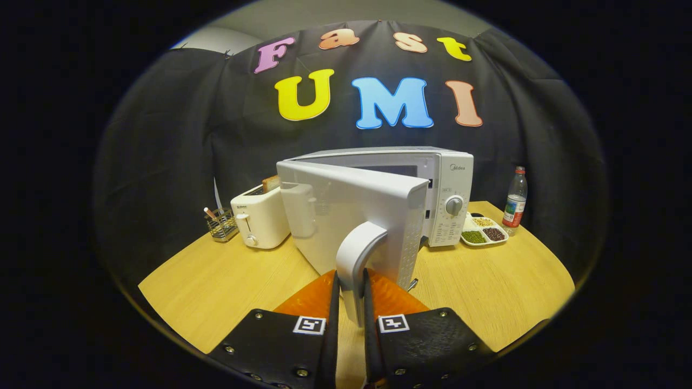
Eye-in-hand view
the depth at the spot at pixel [353, 98] in centimetres? No need to be exact. Tell me briefly. Maybe 65 cm.
Quick one: depth of the spot at pixel [395, 154] in centimetres? No need to be exact. Answer in a sentence. Its depth is about 30 cm.
The spot at pixel [466, 176] — depth in centimetres? No need to be exact. Tell me briefly. Around 28 cm.
How far is the spot at pixel [293, 85] from where the picture was taken in centimetres? No need to be exact. Answer in a sentence. It's 65 cm away.
How much distance separates the camera from the spot at pixel [283, 307] in centimetres? No need to be exact. Tell me briefly. About 8 cm from the camera.
The spot at pixel [325, 102] is how far from the camera in centimetres? No need to be exact. Answer in a sentence. The camera is 67 cm from the spot at pixel [325, 102].
Say the depth of the spot at pixel [234, 246]. Give it in centimetres. No need to be exact. Tell me briefly. 43 cm, roughly.
